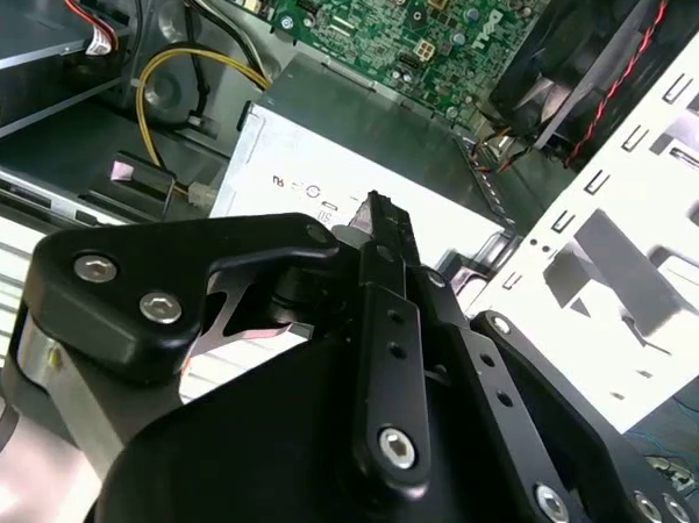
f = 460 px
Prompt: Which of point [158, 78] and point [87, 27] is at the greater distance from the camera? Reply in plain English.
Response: Point [158, 78], it's more distant.

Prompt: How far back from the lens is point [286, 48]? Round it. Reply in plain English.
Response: I'd say 13 in.

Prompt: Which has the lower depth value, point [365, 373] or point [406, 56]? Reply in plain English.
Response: Closer: point [365, 373]

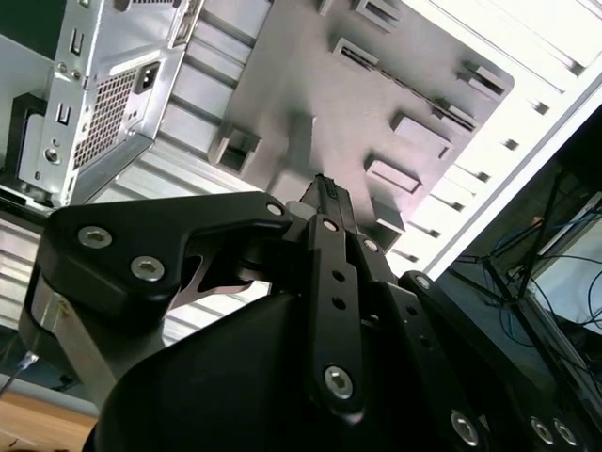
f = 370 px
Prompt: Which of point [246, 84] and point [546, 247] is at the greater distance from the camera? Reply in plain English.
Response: Point [546, 247], it's more distant.

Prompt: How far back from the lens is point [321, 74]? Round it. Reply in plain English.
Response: I'd say 13 in.

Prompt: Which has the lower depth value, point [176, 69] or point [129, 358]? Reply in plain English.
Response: Closer: point [129, 358]

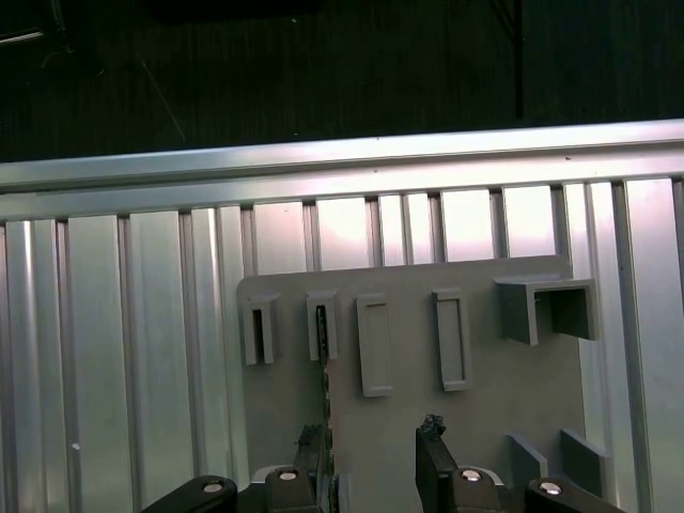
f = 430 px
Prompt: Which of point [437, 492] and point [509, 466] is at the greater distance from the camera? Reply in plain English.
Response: Point [509, 466], it's more distant.

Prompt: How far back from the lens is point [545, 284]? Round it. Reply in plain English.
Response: I'd say 9 in.

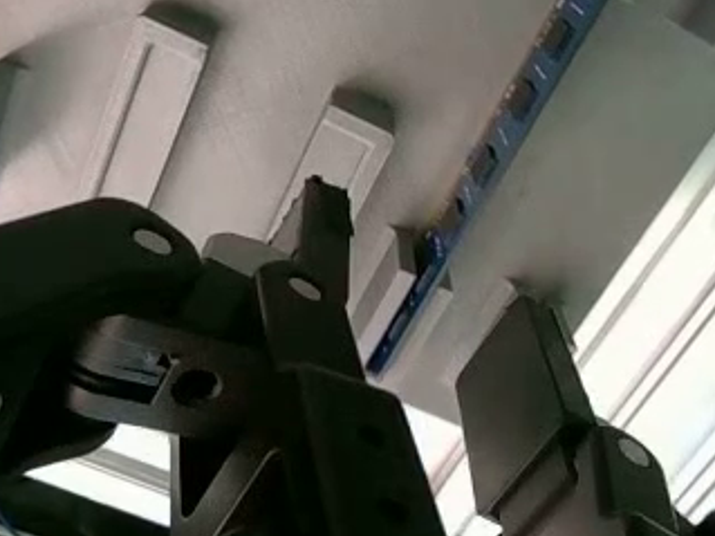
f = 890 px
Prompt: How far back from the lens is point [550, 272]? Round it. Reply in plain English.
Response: I'd say 10 in.

